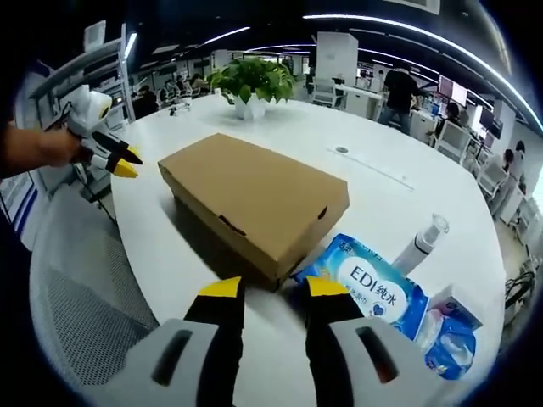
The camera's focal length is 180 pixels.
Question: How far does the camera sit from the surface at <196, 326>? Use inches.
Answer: 2.2 inches

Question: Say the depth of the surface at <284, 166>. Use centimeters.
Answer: 25.8 centimeters

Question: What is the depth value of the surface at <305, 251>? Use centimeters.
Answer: 19.1 centimeters

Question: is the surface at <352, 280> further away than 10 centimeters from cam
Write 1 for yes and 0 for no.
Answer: 1

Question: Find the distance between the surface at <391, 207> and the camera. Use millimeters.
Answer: 327 millimeters

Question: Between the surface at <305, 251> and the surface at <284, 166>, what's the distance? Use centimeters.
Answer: 12.7 centimeters

